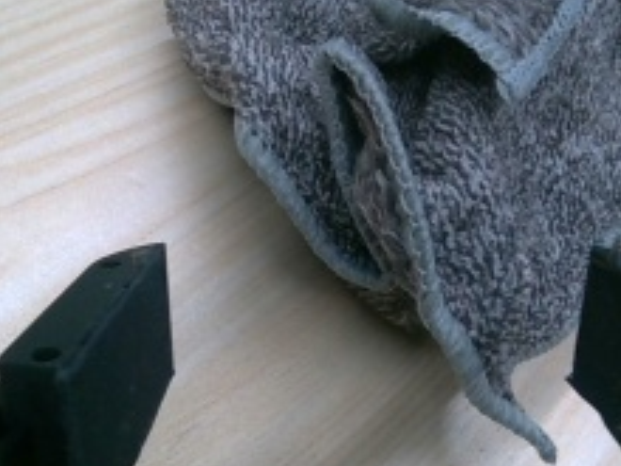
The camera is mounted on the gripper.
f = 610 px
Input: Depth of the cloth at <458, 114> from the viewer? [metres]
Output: Approximately 0.133 m.
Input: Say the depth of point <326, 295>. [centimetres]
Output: Depth: 16.2 cm.
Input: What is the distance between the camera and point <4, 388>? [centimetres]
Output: Close to 6.7 cm.
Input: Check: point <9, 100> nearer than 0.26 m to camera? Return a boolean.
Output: True
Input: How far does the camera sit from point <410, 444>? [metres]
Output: It's 0.144 m away.
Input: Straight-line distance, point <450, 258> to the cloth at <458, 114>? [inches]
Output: About 1.2 in.
